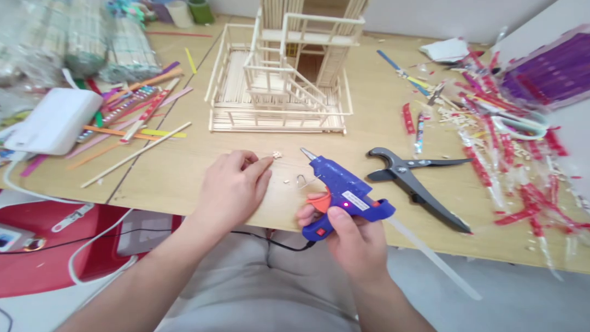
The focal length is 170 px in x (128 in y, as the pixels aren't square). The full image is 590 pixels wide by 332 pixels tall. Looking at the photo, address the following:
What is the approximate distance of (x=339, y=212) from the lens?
174mm

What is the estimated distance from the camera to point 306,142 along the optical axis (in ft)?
0.975

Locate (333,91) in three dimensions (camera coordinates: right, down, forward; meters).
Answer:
(0.075, -0.196, 0.351)

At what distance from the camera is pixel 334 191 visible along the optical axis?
180mm

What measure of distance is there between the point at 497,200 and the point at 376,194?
0.192 meters

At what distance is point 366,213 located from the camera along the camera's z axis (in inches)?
6.72

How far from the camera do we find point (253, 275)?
0.315m

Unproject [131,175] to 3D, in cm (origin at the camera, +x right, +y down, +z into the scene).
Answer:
(-24.4, 1.8, 23.6)

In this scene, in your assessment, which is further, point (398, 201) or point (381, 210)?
point (398, 201)

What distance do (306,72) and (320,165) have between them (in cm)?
31.2

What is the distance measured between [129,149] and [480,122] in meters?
0.632

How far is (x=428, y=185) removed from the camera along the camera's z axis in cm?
28.9

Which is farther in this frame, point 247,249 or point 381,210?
point 247,249

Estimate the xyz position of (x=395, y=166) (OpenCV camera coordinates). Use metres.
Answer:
(0.155, 0.001, 0.279)

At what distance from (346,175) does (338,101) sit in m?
0.235

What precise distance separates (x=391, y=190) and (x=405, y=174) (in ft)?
0.122

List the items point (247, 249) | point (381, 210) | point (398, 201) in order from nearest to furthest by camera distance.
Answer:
point (381, 210) < point (398, 201) < point (247, 249)

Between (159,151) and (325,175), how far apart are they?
0.264 meters

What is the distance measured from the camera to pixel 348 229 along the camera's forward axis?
16.5cm

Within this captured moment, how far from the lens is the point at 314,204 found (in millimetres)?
203

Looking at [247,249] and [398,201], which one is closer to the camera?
[398,201]

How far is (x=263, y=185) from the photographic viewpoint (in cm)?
23.9

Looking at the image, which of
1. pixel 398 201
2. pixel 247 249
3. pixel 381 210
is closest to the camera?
pixel 381 210
